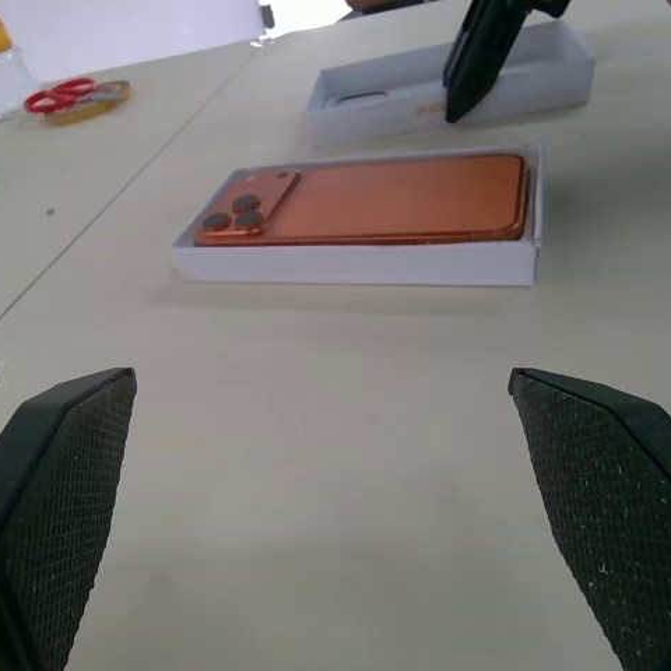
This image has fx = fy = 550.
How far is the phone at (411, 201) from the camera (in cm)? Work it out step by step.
Real size ≈ 16.2 cm
Opposite edges: (203, 211), (525, 196)
Apparent size = √((525 - 203)² + (211 - 196)²) = 322 px
Distance from the camera = focal length × real size / apparent size = 550 × 16.2 / 322 = 27.7 cm
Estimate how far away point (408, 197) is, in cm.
25.6
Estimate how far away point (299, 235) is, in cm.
25.5
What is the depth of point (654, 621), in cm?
6.5
